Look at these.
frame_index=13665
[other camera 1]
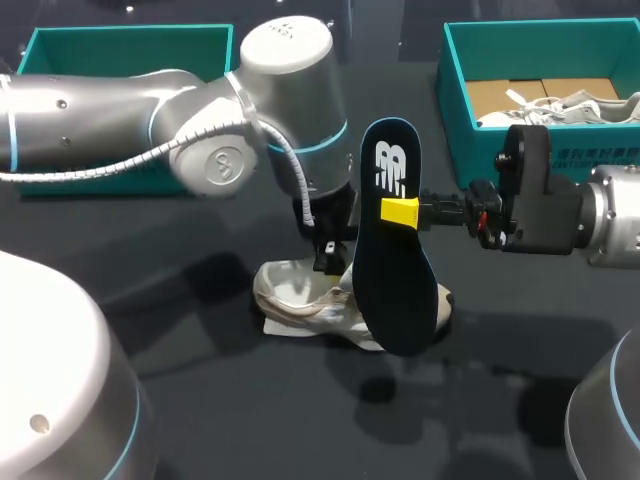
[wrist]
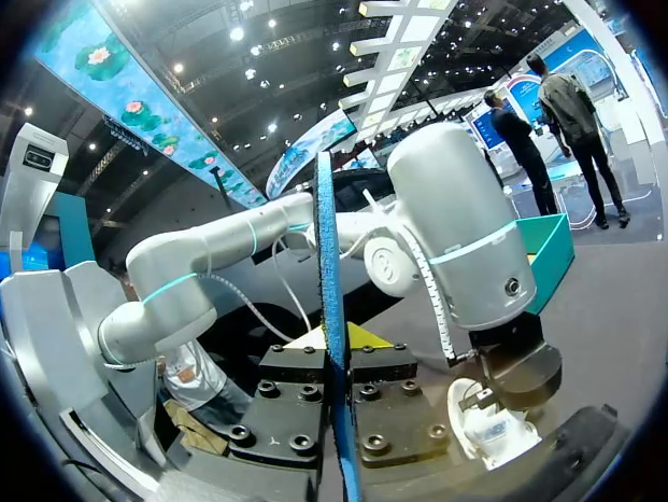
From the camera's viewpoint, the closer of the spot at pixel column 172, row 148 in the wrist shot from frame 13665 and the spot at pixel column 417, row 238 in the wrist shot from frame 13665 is the spot at pixel column 417, row 238 in the wrist shot from frame 13665.
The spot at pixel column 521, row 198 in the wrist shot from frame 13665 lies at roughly 10.9 ft from the camera.
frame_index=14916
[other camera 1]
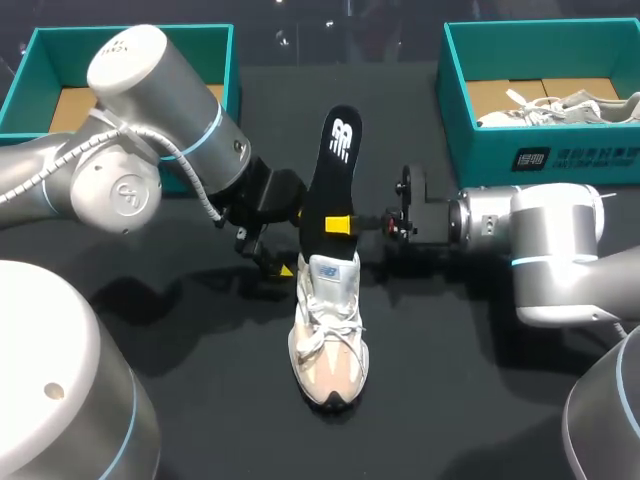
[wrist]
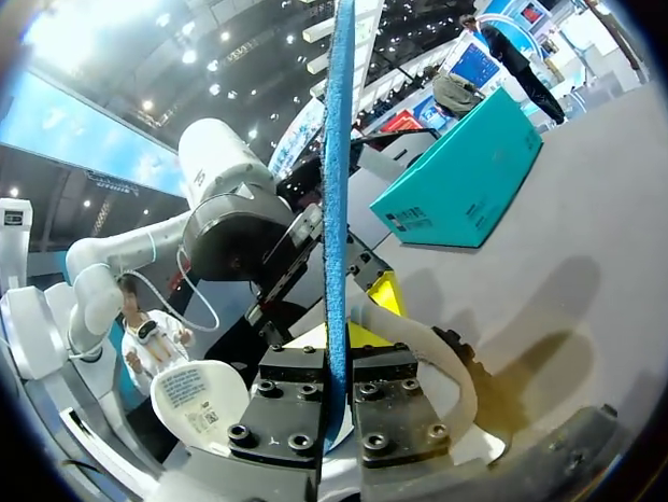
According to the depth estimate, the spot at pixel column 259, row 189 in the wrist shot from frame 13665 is 23.5 ft from the camera.
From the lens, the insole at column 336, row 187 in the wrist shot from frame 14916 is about 0.2 ft away.
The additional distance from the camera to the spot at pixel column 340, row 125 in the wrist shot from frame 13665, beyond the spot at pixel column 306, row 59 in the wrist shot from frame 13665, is 7.5 ft.
